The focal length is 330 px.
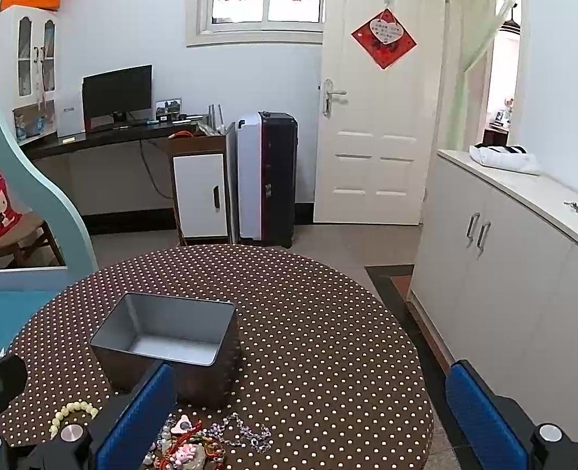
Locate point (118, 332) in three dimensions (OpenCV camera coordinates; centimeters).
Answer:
(-20.7, 11.1, 35.1)

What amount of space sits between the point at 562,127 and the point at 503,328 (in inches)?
36.63

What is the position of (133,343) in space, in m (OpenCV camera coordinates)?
(-0.203, 0.134, 0.381)

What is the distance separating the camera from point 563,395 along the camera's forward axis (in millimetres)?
561

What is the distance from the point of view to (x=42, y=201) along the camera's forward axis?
2.519 ft

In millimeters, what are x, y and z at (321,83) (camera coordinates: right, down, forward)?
(197, -984, 1998)

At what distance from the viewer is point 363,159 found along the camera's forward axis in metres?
2.233

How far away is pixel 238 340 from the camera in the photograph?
1.216ft

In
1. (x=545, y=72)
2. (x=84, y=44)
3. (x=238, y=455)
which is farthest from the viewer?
(x=84, y=44)

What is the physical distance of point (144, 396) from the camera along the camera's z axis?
84mm

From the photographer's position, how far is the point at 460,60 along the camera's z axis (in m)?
1.912

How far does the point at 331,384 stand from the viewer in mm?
335

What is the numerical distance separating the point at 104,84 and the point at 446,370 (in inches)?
100.03

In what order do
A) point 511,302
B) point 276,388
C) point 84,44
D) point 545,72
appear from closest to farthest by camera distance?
point 276,388 → point 511,302 → point 545,72 → point 84,44

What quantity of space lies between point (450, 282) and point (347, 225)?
1.300 m

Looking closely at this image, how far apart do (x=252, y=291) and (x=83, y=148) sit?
5.816 feet

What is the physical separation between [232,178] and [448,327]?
1336mm

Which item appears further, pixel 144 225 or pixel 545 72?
pixel 144 225

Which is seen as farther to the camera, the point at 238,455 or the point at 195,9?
the point at 195,9

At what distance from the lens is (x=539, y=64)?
1067 mm

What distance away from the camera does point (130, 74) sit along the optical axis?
6.070ft

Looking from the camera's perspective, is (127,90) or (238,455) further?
(127,90)

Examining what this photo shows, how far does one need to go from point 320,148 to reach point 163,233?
1.256m
